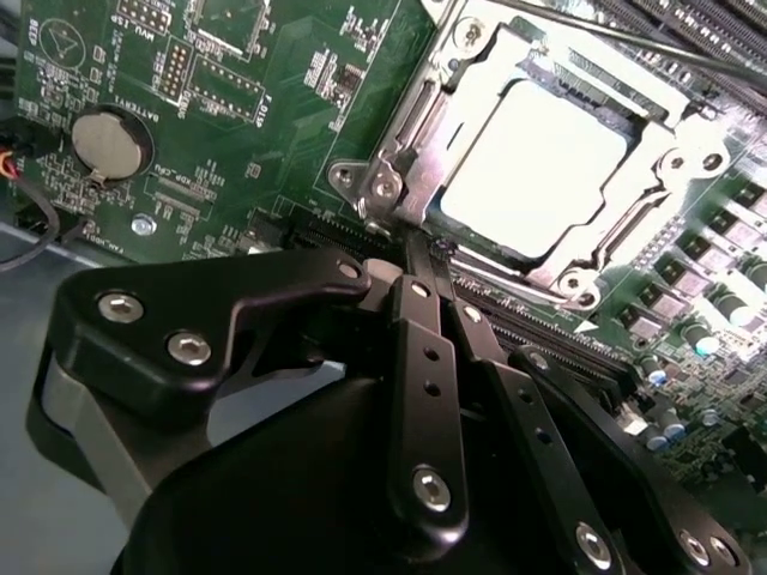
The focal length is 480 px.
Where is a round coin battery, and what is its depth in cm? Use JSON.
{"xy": [108, 139], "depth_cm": 13.7}
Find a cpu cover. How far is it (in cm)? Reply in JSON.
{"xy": [653, 180], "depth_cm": 14.1}
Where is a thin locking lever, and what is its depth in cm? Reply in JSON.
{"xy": [623, 41], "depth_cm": 12.1}
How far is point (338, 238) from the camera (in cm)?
15.5
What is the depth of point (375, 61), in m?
0.129
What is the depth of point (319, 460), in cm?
6.9
